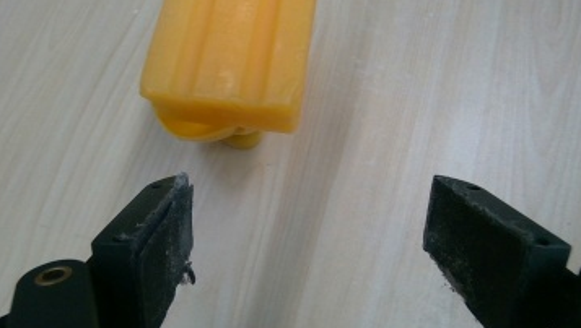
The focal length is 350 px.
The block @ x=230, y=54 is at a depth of six inches.
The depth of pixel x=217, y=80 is six inches.
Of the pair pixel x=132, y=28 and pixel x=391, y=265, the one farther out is pixel x=132, y=28.
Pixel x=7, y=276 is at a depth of eight inches.
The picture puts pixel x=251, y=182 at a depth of nine inches.
